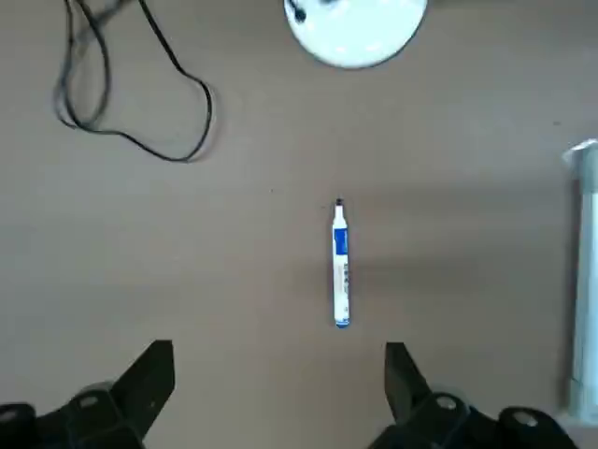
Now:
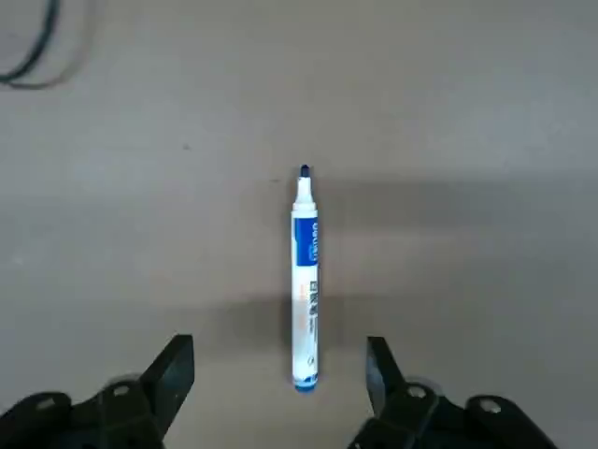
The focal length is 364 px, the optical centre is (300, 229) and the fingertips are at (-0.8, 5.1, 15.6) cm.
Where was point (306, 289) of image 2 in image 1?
[341, 268]
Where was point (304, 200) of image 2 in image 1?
[339, 219]
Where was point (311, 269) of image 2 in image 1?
[344, 257]
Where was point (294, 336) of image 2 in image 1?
[335, 294]
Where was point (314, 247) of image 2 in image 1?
[345, 244]
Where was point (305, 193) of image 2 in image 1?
[339, 214]
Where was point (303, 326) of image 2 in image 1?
[340, 289]
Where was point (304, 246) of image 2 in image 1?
[339, 243]
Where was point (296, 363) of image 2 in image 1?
[336, 310]
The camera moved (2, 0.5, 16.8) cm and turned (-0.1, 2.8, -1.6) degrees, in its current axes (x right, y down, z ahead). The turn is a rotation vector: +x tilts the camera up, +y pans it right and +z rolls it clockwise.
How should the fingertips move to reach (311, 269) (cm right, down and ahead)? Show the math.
In image 1: (344, 257)
Lens distortion: small
With the camera's turn undone = (344, 257) rotated by (0.1, -2.8, 1.6) degrees = (325, 257)
Shift in x = 325 - 311 = 14 px
Pixels from centre = 325 - 300 = 25 px
Depth = (focal length · move right - pixels from centre · move ahead) / shift = (364 · 2 - 25 · 16.8) / 14 = (728 - 420) / 14 = 308 / 14 = 22.0 cm
Right of the camera = (x - centre x) · depth / focal length = (311 - 300) · 22.0 / 364 = 0.7 cm
Down from the camera = (y - centre y) · depth / focal length = (269 - 229) · 22.0 / 364 = 2.4 cm
From the fingertips = (right, down, depth) - fingertips = (0.7, 2.4, 22.0) - (-0.8, 5.1, 15.6) = (1.5, -2.7, 6.4) cm
Between the fingers? no
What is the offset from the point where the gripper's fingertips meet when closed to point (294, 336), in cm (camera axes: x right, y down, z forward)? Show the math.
In image 1: (335, 294)
Lens distortion: small
With the camera's turn undone = (335, 294) rotated by (0.1, -2.8, 1.6) degrees = (315, 294)
Shift in y = 294 - 336 = -42 px
Pixels from centre = 294 - 229 = 65 px
Depth = (focal length · move down - pixels from centre · move ahead) / shift = (364 · 0.5 - 65 · 16.8) / (-42) = (182 - 1092) / (-42) = -910 / (-42) = 21.7 cm
Right of the camera = (x - centre x) · depth / focal length = (294 - 300) · 21.7 / 364 = -0.4 cm
Down from the camera = (y - centre y) · depth / focal length = (336 - 229) · 21.7 / 364 = 6.4 cm
From the fingertips = (right, down, depth) - fingertips = (-0.4, 6.4, 21.7) - (-0.8, 5.1, 15.6) = (0.4, 1.3, 6.1) cm
Between the fingers? no
